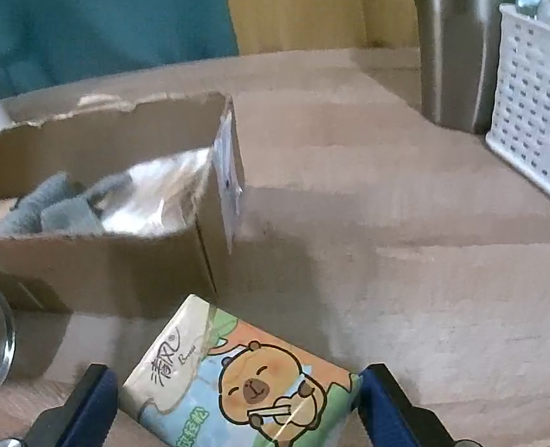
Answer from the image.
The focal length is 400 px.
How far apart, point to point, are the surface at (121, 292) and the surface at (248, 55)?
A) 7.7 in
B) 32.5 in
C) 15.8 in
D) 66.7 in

C) 15.8 in

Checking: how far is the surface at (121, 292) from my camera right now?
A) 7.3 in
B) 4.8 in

A) 7.3 in

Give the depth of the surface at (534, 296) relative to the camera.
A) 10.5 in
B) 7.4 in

B) 7.4 in

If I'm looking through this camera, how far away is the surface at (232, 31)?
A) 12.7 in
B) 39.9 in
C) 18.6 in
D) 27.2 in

C) 18.6 in

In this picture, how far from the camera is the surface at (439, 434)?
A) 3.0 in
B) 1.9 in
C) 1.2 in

A) 3.0 in

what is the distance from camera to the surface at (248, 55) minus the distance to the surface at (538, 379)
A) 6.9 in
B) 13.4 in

B) 13.4 in

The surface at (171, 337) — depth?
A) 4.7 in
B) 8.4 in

A) 4.7 in

